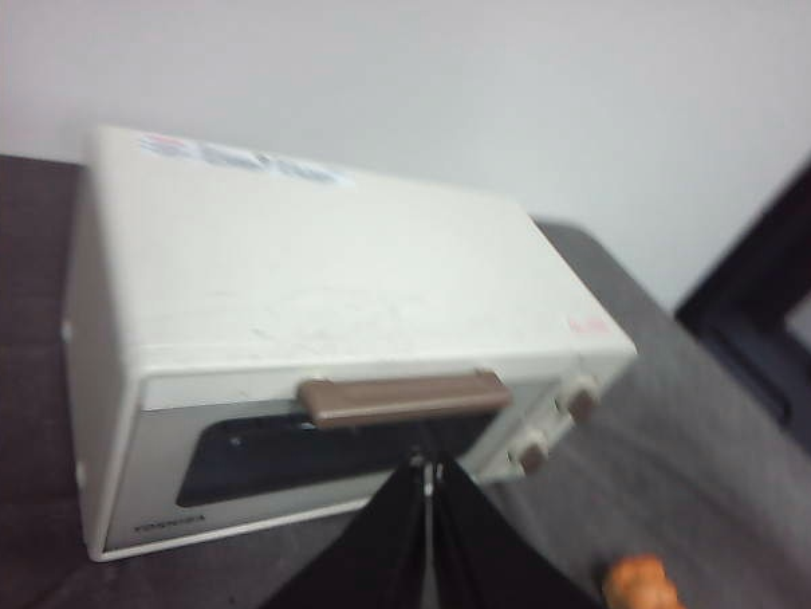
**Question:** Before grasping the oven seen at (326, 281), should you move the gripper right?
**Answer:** No

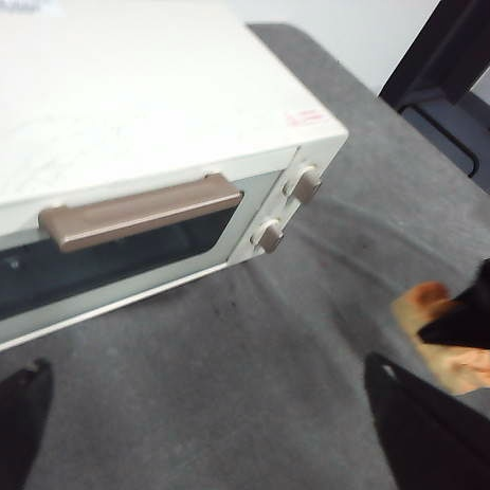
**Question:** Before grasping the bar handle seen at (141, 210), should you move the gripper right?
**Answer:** No

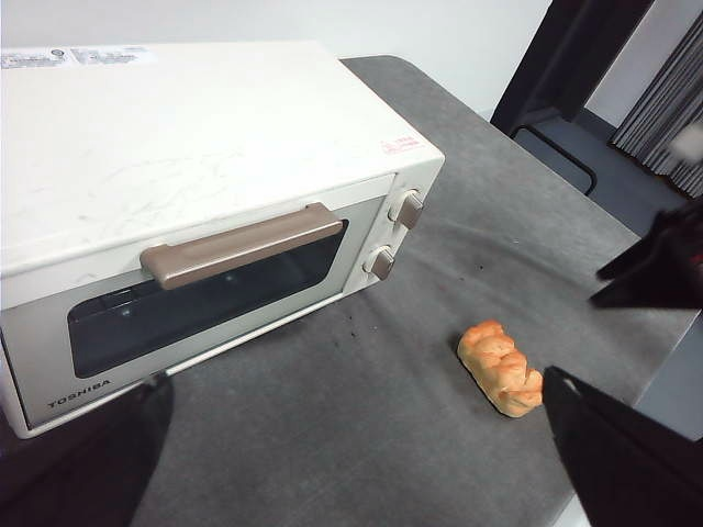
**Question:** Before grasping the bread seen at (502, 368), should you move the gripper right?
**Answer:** Yes

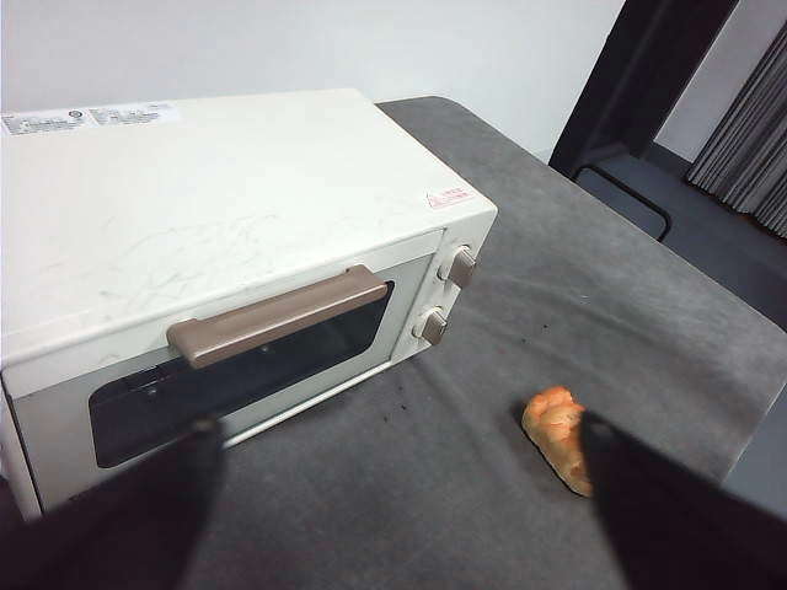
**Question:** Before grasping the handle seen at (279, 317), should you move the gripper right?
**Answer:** No

